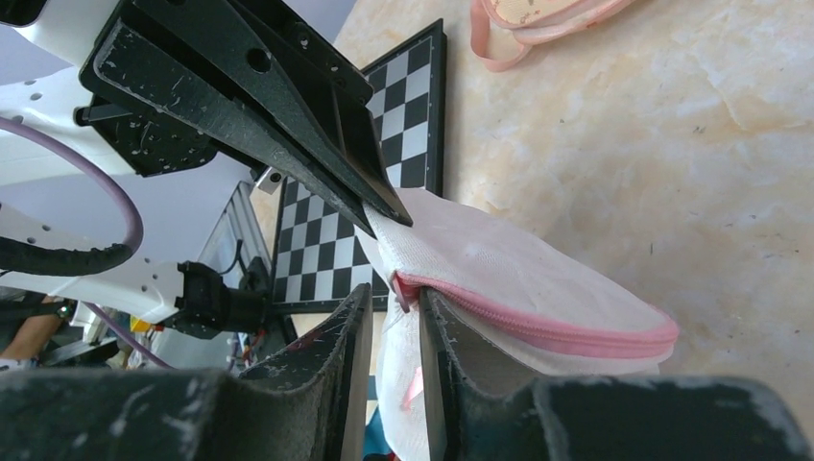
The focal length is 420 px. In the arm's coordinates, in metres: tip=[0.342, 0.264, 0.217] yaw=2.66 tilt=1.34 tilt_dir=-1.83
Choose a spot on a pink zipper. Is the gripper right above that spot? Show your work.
Pink zipper: at (558, 336)
Spot straight below the gripper: (396, 290)
Offset right in the image: about 0.042 m
Offset up in the image: about -0.016 m
Image right, in the arm's axes = (cos(yaw), sin(yaw)) = (cos(2.66), sin(2.66)) = (-0.886, 0.463)
Image up, in the arm's axes = (-sin(yaw), cos(yaw)) = (-0.463, -0.886)
Move = offset right * image right + offset up * image up = 0.042 * (-0.886, 0.463) + (-0.016) * (-0.463, -0.886) = (-0.030, 0.034) m
Goal = tip + move = (0.342, 0.264) + (-0.030, 0.034) = (0.312, 0.298) m
Length of the move = sqrt((-0.030)^2 + 0.034^2) = 0.045 m
Lined up (within 0.02 m)? 0.045 >= 0.02, so no
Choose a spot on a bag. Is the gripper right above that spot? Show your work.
Bag: at (538, 19)
Spot straight below the gripper: (396, 290)
Offset right in the image: about 0.013 m
Offset up in the image: about 0.246 m
Image right, in the arm's axes = (cos(yaw), sin(yaw)) = (cos(2.66), sin(2.66)) = (-0.886, 0.463)
Image up, in the arm's axes = (-sin(yaw), cos(yaw)) = (-0.463, -0.886)
Move = offset right * image right + offset up * image up = 0.013 * (-0.886, 0.463) + 0.246 * (-0.463, -0.886) = (-0.125, -0.212) m
Goal = tip + move = (0.342, 0.264) + (-0.125, -0.212) = (0.217, 0.052) m
Length of the move = sqrt((-0.125)^2 + (-0.212)^2) = 0.246 m
Lined up (within 0.02 m)? 0.246 >= 0.02, so no
